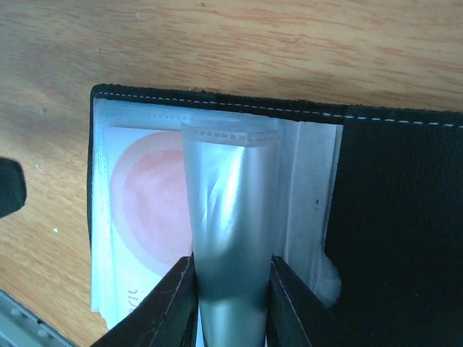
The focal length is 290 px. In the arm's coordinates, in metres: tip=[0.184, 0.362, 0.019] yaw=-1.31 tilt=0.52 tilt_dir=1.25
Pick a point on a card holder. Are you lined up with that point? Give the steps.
Card holder: pixel (381, 196)
Where the gripper would land: (231, 272)
Error right in the picture ≈ 0.042 m
Error up in the picture ≈ 0.030 m
Picture right, in the arm's axes = (cos(yaw), sin(yaw)) = (cos(-1.31), sin(-1.31)) = (0.258, -0.966)
Picture up, in the arm's axes = (-sin(yaw), cos(yaw)) = (0.966, 0.258)
Move = error right × picture right + error up × picture up = 0.042 × (0.258, -0.966) + 0.030 × (0.966, 0.258) = (0.040, -0.033) m
New position = tip + move = (0.184, 0.362) + (0.040, -0.033) = (0.224, 0.329) m
Distance to move = √(0.040² + (-0.033)²) = 0.052 m
Lined up (within 0.02 m)? 0.052 ≥ 0.02, so no
